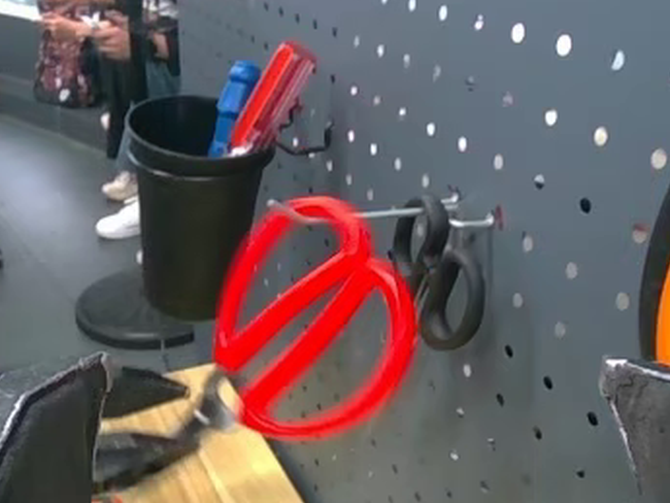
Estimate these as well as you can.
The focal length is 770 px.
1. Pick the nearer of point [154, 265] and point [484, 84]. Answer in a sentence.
In the comparison between point [154, 265] and point [484, 84], the closer to the camera is point [484, 84].
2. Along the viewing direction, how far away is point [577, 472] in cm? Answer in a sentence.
The distance between the camera and point [577, 472] comes out to 28.7 cm.
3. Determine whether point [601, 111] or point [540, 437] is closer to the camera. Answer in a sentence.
Comparing how far point [601, 111] and point [540, 437] are from the camera, the nearer is point [601, 111].
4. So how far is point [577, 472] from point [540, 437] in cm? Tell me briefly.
The distance of point [577, 472] from point [540, 437] is about 2.2 cm.
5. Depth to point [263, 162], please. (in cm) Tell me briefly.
The distance between the lens and point [263, 162] is 41.5 cm.
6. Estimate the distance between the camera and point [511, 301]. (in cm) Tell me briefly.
Point [511, 301] appears at a camera distance of 30.5 cm.
